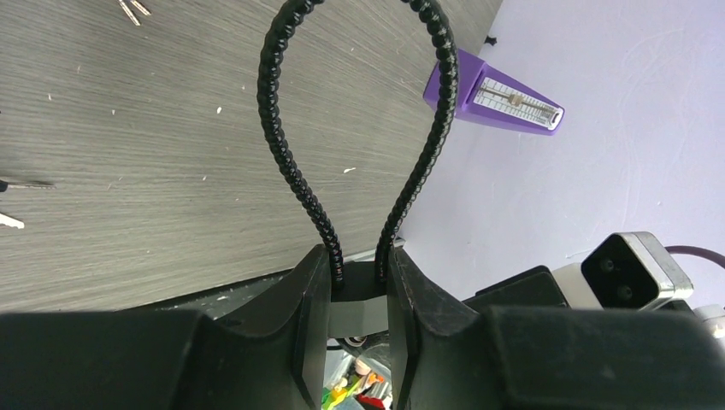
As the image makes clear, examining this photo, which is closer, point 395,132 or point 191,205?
point 191,205

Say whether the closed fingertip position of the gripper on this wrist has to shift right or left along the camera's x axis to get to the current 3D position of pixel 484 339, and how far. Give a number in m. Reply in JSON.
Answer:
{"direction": "right", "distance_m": 0.016}

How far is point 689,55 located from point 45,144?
826 mm

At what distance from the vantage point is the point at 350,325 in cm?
14.1

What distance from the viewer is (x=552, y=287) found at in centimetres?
22.1

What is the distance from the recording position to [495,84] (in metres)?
0.564

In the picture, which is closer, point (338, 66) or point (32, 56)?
point (32, 56)

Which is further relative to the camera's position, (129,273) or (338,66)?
(338,66)

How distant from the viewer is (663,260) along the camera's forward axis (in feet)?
0.657

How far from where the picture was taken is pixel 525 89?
1.807 feet

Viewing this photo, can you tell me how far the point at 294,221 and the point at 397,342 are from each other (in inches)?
15.39

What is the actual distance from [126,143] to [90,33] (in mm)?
73

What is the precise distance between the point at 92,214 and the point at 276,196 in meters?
0.184

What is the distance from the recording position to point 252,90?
32.6 centimetres

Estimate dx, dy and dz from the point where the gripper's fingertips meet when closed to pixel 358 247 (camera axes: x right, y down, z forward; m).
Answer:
(-0.004, 0.056, 0.513)

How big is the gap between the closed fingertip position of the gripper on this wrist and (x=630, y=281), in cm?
16.4

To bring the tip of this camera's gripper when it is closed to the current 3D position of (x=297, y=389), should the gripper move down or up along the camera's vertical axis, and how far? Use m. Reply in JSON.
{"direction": "down", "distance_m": 0.019}

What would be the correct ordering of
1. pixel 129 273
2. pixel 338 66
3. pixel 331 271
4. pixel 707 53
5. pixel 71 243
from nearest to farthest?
1. pixel 331 271
2. pixel 71 243
3. pixel 129 273
4. pixel 338 66
5. pixel 707 53

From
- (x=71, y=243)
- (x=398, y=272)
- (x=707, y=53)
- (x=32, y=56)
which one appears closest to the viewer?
(x=398, y=272)

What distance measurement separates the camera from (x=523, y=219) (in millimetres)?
719

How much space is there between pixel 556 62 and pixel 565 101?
0.074m

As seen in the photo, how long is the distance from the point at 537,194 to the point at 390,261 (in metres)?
0.673

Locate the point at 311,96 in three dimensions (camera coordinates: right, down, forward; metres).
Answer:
(-0.054, -0.115, 0.390)

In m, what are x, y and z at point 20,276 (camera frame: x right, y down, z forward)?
(-0.228, 0.047, 0.244)

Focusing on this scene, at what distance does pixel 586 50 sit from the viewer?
2.141 feet

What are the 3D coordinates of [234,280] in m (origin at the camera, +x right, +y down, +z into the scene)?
(-0.148, 0.087, 0.426)

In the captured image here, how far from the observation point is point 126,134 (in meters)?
0.257
